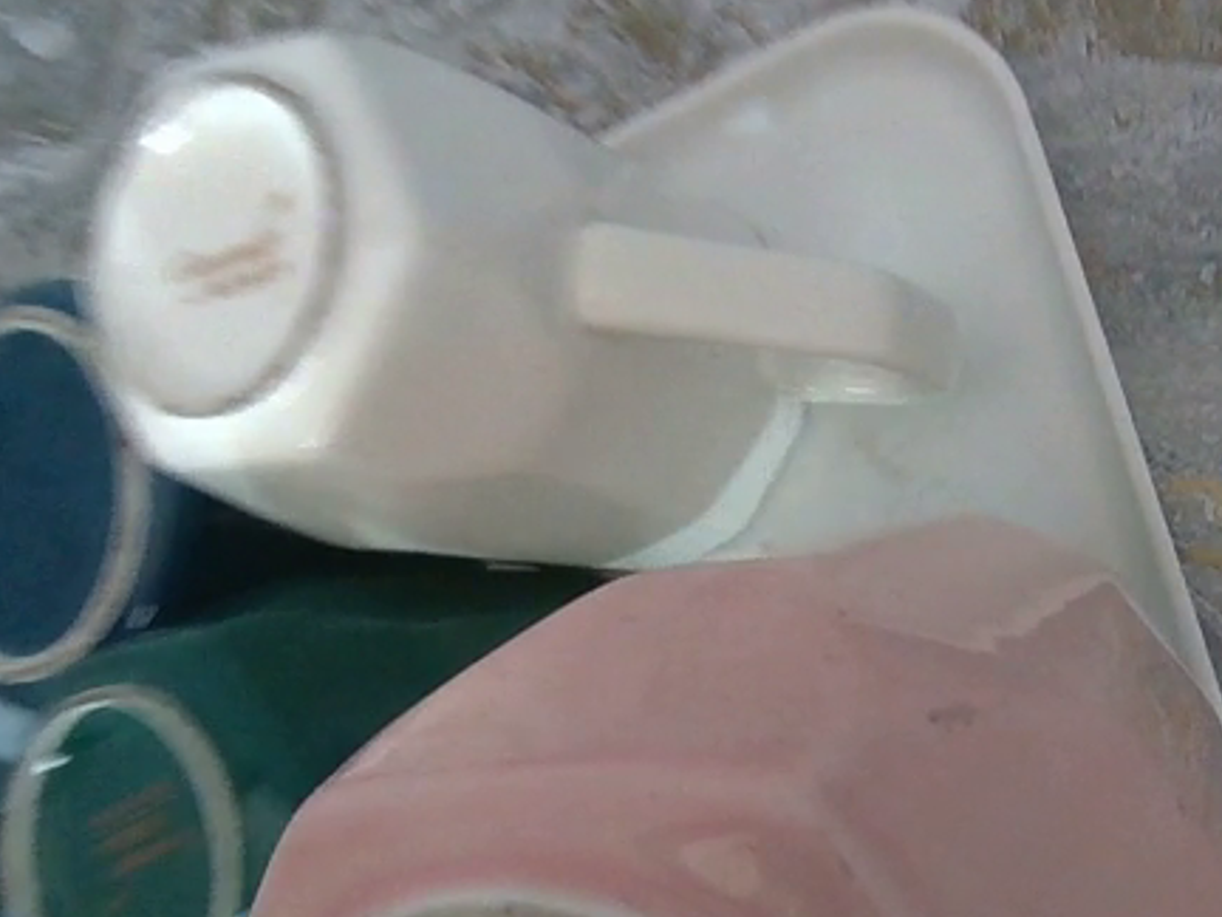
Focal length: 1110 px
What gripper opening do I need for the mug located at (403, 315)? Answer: ~6.9 cm
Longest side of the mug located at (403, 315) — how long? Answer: ~12.7 cm
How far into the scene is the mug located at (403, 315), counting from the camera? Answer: ~13.8 cm
